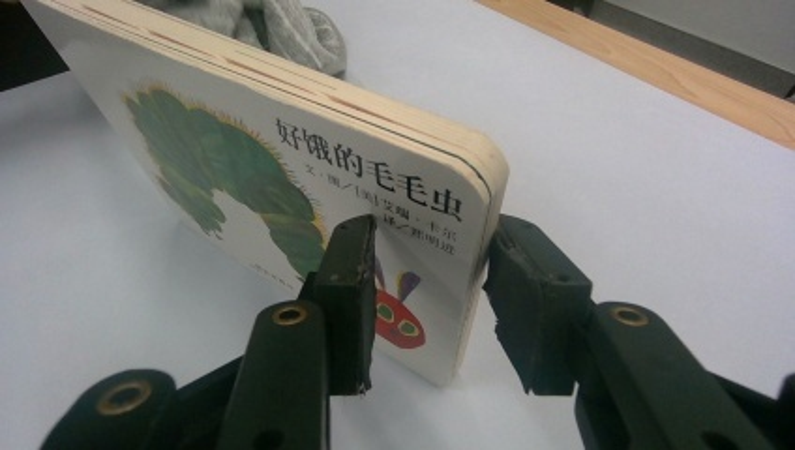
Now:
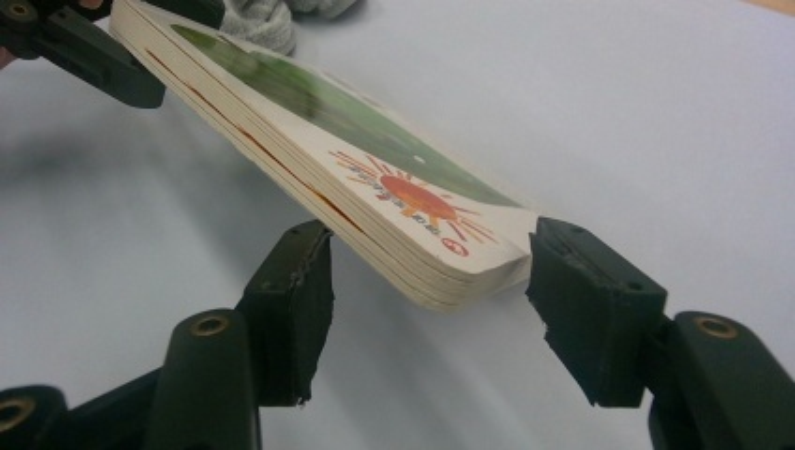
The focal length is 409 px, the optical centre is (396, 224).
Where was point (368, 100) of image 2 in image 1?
hidden
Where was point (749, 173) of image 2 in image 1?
[727, 325]
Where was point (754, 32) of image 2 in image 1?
[730, 155]
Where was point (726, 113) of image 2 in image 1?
[704, 248]
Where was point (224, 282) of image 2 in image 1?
hidden
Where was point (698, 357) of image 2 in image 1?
on the gripper
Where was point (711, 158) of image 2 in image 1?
[688, 302]
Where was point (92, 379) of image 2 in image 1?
out of view
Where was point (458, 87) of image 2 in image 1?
hidden
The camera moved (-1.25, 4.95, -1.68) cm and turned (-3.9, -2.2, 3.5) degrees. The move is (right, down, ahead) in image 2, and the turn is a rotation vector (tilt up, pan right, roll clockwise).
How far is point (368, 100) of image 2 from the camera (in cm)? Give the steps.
Match in image 1: hidden, so can't triangulate
Depth by eye ≈ 22.9 cm
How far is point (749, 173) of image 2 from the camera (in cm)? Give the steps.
Match in image 1: (727, 325)
Lens distortion: small
With the camera's turn undone = (727, 325) rotated by (3.9, 2.2, -3.5) degrees = (754, 278)
Parallax in y = 278 - 173 = 105 px
Pixels from centre = 278 - 224 = 54 px
Depth = (focal length × move down - pixels from centre × move ahead) / parallax = (409 × 4.95 - 54 × (-1.68)) / 105 = (2024.55 - (-90.72)) / 105 = 2115.27 / 105 = 20.1 cm
